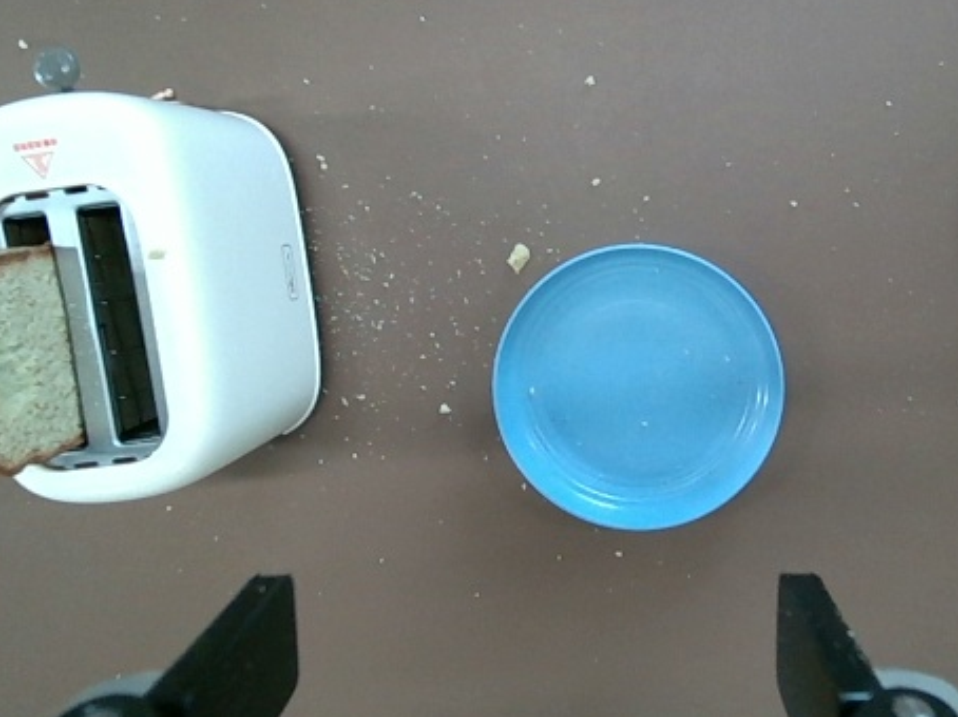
Would you say the blue plate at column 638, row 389 is left or right of the gripper?
A) left B) right

B)

Looking through the wrist camera, do I go up or down to face the toaster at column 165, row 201 head-on?
A) down B) up

B)

How far in front of the tool tip does the toaster sit along the gripper's pointing direction, ignoring sideways offset?
A) 0.13 m B) 0.27 m C) 0.53 m

B)

What's the camera depth reading for the blue plate?
A) 0.17 m B) 1.05 m C) 0.57 m D) 0.31 m

C)

Quick one: lateral offset from the jaws to the toaster?
A) right: 0.21 m B) left: 0.21 m

B)

